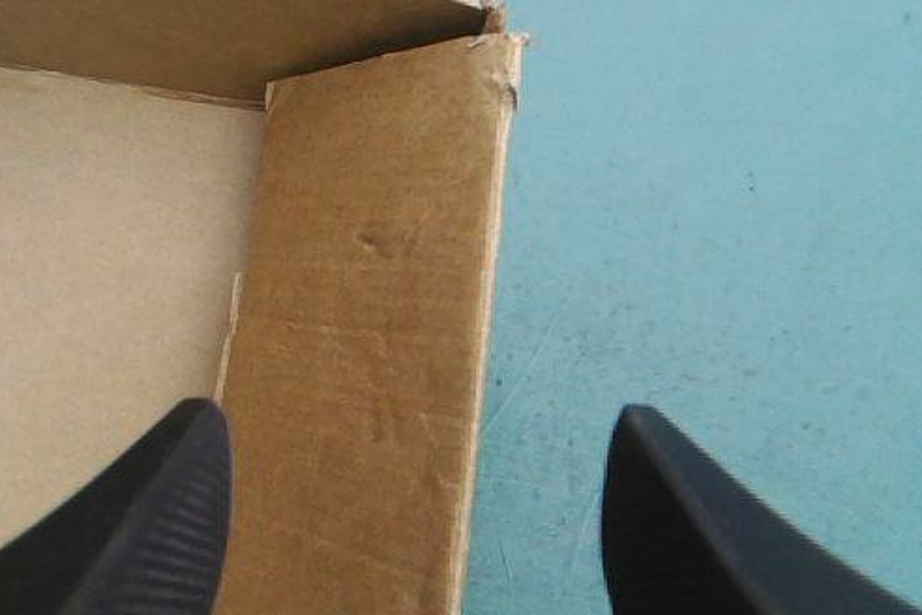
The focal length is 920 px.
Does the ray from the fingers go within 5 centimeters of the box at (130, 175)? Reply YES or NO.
NO.

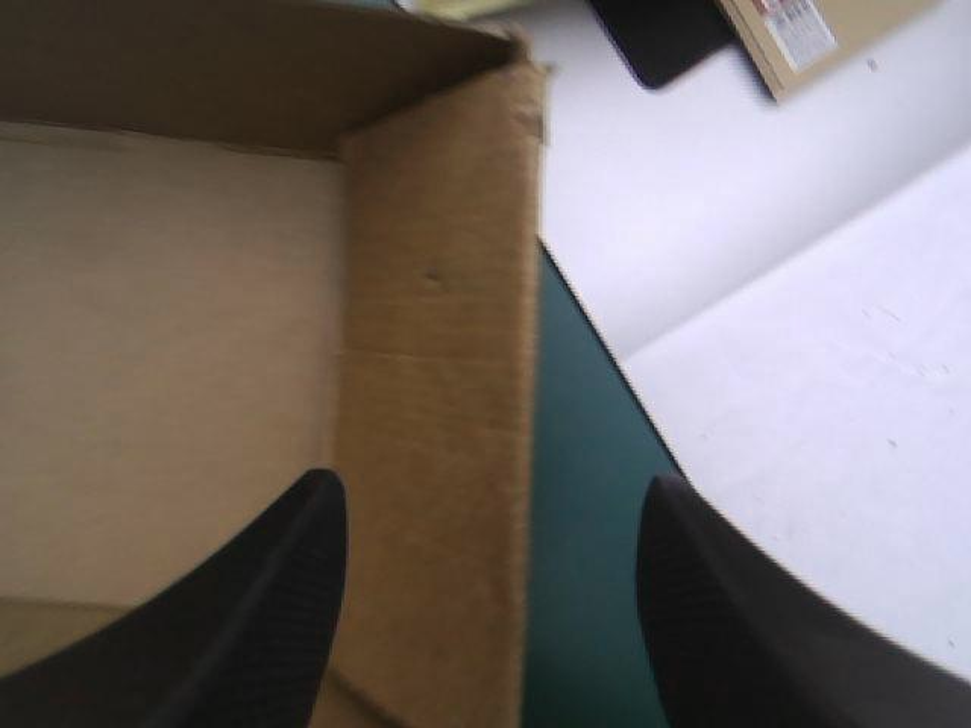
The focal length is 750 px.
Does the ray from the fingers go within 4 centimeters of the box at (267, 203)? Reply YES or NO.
NO.

